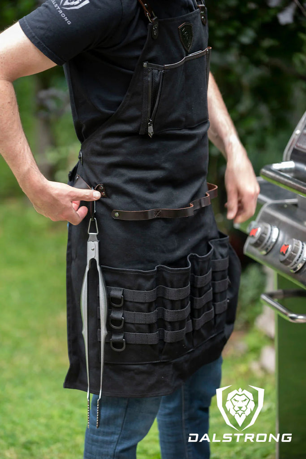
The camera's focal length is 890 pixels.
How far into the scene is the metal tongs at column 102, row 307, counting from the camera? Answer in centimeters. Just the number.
173.6
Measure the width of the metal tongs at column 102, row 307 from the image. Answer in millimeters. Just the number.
51
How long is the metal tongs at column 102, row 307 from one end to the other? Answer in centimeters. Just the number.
42.0
